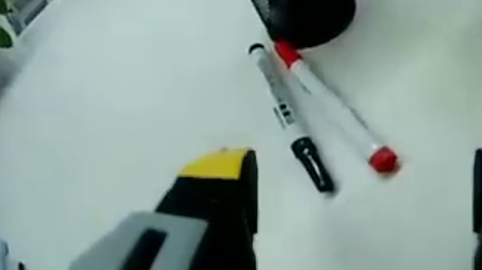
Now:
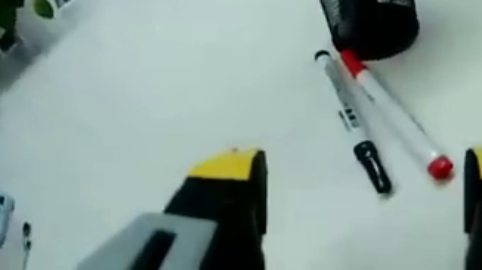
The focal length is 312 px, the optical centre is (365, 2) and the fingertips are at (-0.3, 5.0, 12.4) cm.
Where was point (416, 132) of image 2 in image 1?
[355, 123]
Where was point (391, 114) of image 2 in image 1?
[328, 105]
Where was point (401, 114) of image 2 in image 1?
[339, 105]
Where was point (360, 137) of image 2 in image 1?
[297, 134]
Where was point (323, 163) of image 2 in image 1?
[263, 162]
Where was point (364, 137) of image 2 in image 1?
[301, 134]
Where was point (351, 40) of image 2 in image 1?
[284, 29]
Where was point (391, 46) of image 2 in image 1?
[327, 30]
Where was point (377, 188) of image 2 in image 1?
[319, 186]
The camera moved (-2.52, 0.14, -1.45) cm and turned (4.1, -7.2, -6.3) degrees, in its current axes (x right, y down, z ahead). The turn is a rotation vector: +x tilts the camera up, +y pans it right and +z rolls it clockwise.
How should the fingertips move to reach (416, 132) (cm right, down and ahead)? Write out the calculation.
Match in image 1: (355, 123)
Lens distortion: too large to triangulate
Depth ≈ 17.6 cm
Right of the camera ≈ 3.1 cm
Down from the camera ≈ 7.9 cm
Offset = (right, down, depth) − fingertips = (3.1, 7.9, 17.6) − (-0.3, 5.0, 12.4) = (3.4, 2.9, 5.2) cm
Between the fingers? no
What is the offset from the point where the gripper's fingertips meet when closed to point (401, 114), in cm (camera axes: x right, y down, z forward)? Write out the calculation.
Match in image 1: (339, 105)
Lens distortion: too large to triangulate
Depth ≈ 19.1 cm
Right of the camera ≈ 2.3 cm
Down from the camera ≈ 7.2 cm
Offset = (right, down, depth) − fingertips = (2.3, 7.2, 19.1) − (-0.3, 5.0, 12.4) = (2.6, 2.2, 6.7) cm
Between the fingers? no
